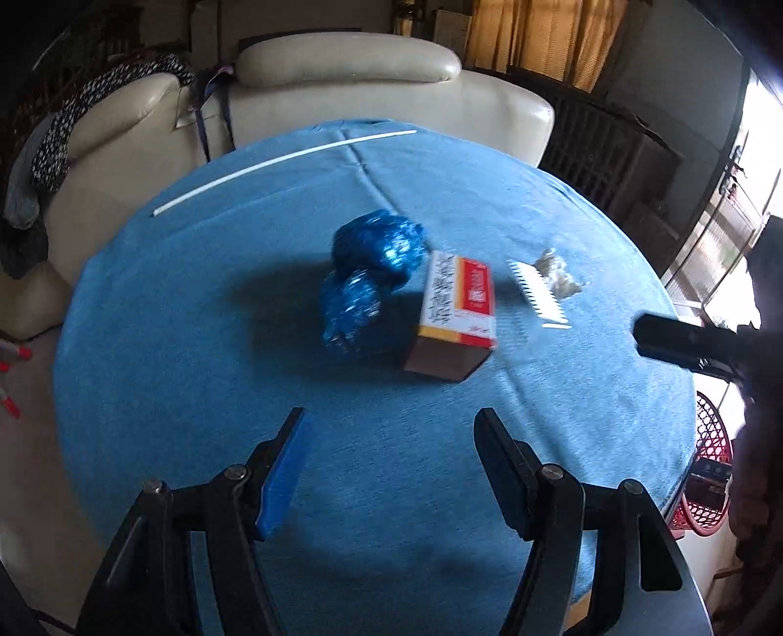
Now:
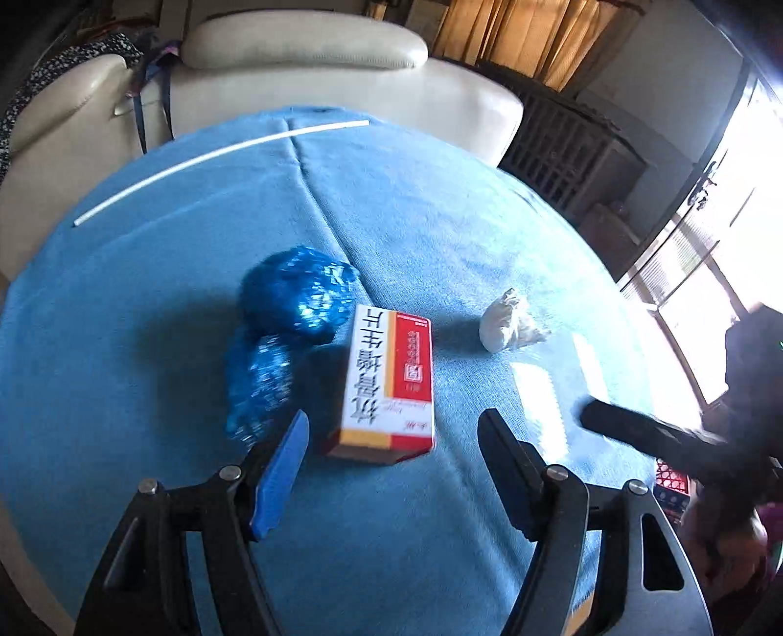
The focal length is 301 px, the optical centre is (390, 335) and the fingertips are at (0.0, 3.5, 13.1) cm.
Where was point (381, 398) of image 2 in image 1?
[452, 308]
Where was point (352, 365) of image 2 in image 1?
[428, 287]
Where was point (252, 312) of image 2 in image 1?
[343, 256]
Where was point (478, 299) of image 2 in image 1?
[523, 263]
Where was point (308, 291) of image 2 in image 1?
[389, 238]
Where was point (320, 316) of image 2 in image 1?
[400, 256]
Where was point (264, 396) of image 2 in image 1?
[355, 314]
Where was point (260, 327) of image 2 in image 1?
[349, 266]
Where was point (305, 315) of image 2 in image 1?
[388, 254]
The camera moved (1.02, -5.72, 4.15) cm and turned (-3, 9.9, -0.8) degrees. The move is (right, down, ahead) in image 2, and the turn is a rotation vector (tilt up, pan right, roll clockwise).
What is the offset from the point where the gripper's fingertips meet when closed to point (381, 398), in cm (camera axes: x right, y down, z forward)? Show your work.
Match in image 1: (452, 308)
Lens distortion: small
Without the rotation = (452, 308) rotated by (3, -9.9, 0.8) degrees = (400, 293)
Disparity in y = 293 - 398 = -105 px
Pixels from centre = 293 - 335 = -42 px
Depth = (focal length * move down - pixels from centre * move ahead) / disparity = (301 * (-5.72) - (-42) * 4.15) / (-105) = (-1721.72 - (-174.3)) / (-105) = -1547.42 / (-105) = 14.7 cm
Right of the camera = (x - centre x) * depth / focal length = (381 - 390) * 14.7 / 301 = -0.4 cm
Down from the camera = (y - centre y) * depth / focal length = (398 - 335) * 14.7 / 301 = 3.1 cm
Offset = (right, down, depth) - fingertips = (-0.4, 3.1, 14.7) - (0.0, 3.5, 13.1) = (-0.4, -0.4, 1.6) cm
Between the fingers? no
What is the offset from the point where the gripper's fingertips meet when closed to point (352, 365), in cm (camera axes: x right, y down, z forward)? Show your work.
Match in image 1: (428, 287)
Lens distortion: small
Without the rotation = (428, 287) rotated by (3, -9.9, 0.8) degrees = (377, 271)
Disparity in y = 271 - 365 = -94 px
Pixels from centre = 271 - 335 = -64 px
Depth = (focal length * move down - pixels from centre * move ahead) / disparity = (301 * (-5.72) - (-64) * 4.15) / (-94) = (-1721.72 - (-265.6)) / (-94) = -1456.12 / (-94) = 15.5 cm
Right of the camera = (x - centre x) * depth / focal length = (352 - 390) * 15.5 / 301 = -2.0 cm
Down from the camera = (y - centre y) * depth / focal length = (365 - 335) * 15.5 / 301 = 1.5 cm
Offset = (right, down, depth) - fingertips = (-2.0, 1.5, 15.5) - (0.0, 3.5, 13.1) = (-2.0, -2.0, 2.4) cm
Between the fingers? no
